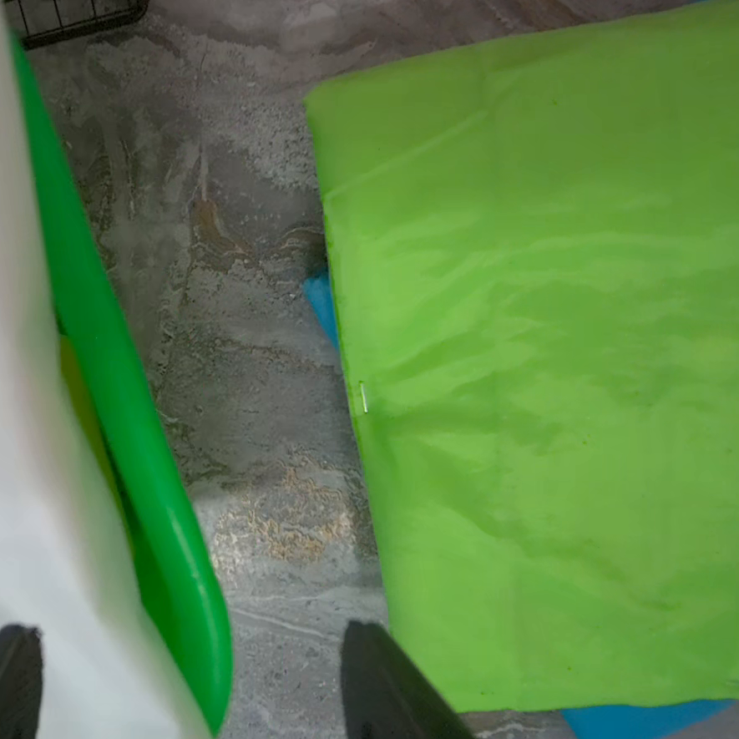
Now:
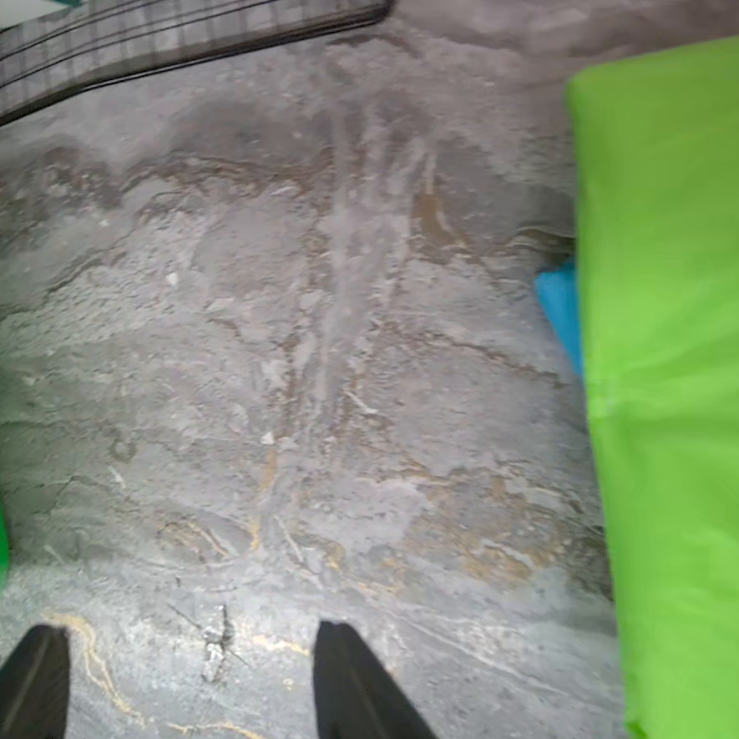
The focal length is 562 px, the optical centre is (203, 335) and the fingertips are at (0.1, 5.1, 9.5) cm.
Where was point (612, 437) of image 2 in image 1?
[368, 433]
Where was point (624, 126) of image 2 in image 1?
[355, 144]
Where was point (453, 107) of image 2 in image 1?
[219, 109]
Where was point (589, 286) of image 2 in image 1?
[340, 296]
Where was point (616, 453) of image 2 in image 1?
[372, 446]
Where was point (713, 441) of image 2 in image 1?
[443, 431]
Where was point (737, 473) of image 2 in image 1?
[461, 459]
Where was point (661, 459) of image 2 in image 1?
[404, 451]
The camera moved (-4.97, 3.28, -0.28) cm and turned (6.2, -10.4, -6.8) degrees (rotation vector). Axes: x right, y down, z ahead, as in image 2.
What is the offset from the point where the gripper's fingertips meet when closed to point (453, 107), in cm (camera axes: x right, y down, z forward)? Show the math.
In image 1: (219, 109)
Lens distortion: small
With the camera's turn undone = (219, 109) rotated by (-6.2, 10.4, 6.8) degrees = (343, 182)
Disparity in x = 343 - 453 = -110 px
Pixels from centre = 343 - 203 = 140 px
Depth = (focal length * move right - pixels from centre * move ahead) / disparity = (562 * (-4.97) - 140 * (-0.28)) / (-110) = (-2793.14 - (-39.2)) / (-110) = -2753.94 / (-110) = 25.0 cm
Right of the camera ≈ 11.2 cm
Down from the camera ≈ -9.5 cm
From the fingertips = (right, down, depth) - fingertips = (11.2, -9.5, 25.0) - (0.1, 5.1, 9.5) = (11.1, -14.6, 15.5) cm
Is that point where the fingertips would close? no
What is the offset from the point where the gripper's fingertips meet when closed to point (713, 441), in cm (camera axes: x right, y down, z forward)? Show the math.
In image 1: (443, 431)
Lens distortion: small
With the camera's turn undone = (443, 431) rotated by (-6.2, 10.4, 6.8) degrees = (565, 547)
Disparity in x = 565 - 713 = -148 px
Pixels from centre = 565 - 203 = 362 px
Depth = (focal length * move right - pixels from centre * move ahead) / disparity = (562 * (-4.97) - 362 * (-0.28)) / (-148) = (-2793.14 - (-101.36)) / (-148) = -2691.78 / (-148) = 18.2 cm
Right of the camera ≈ 16.6 cm
Down from the camera ≈ 3.2 cm
From the fingertips = (right, down, depth) - fingertips = (16.6, 3.2, 18.2) - (0.1, 5.1, 9.5) = (16.5, -1.9, 8.7) cm
Is that point where the fingertips would close? no
